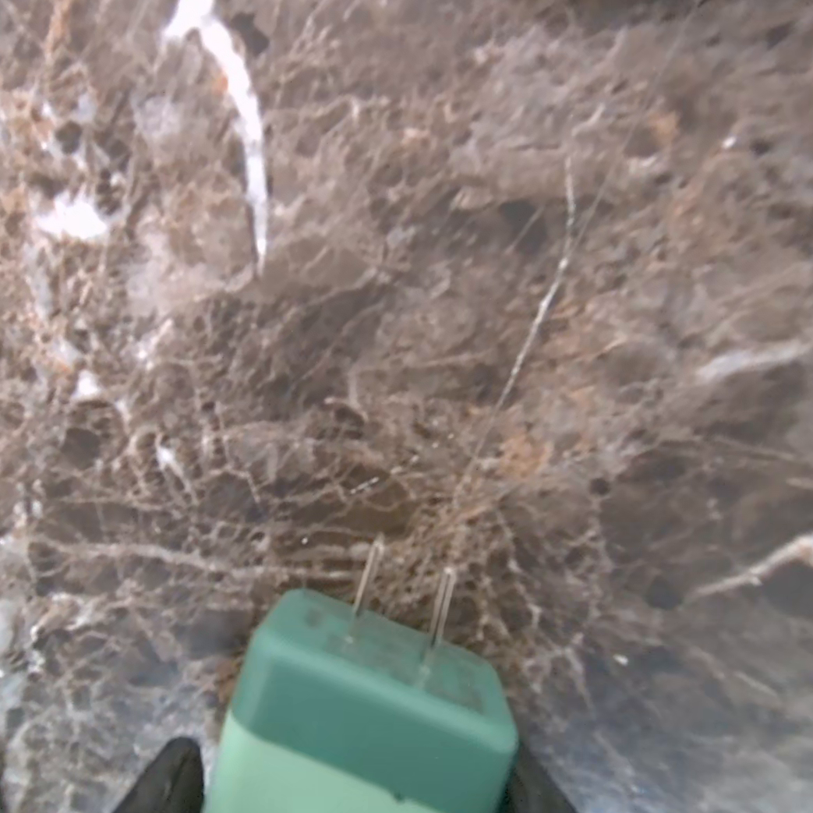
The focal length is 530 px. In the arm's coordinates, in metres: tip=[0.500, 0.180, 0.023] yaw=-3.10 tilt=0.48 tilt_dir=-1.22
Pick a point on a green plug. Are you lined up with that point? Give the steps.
Green plug: pixel (355, 768)
Where the gripper would land: (336, 760)
Gap right in the picture: about 0.005 m
Gap up in the picture: about 0.011 m
Picture right, in the arm's axes = (cos(yaw), sin(yaw)) = (cos(-3.10), sin(-3.10)) = (-0.999, -0.042)
Picture up, in the arm's axes = (-sin(yaw), cos(yaw)) = (0.042, -0.999)
Move = gap right * picture right + gap up * picture up = 0.005 * (-0.999, -0.042) + 0.011 * (0.042, -0.999) = (-0.005, -0.011) m
Target = tip + move = (0.500, 0.180) + (-0.005, -0.011) = (0.495, 0.169) m
Distance to move = sqrt((-0.005)^2 + (-0.011)^2) = 0.012 m
Lined up (within 0.02 m)? 0.012 < 0.02, so yes
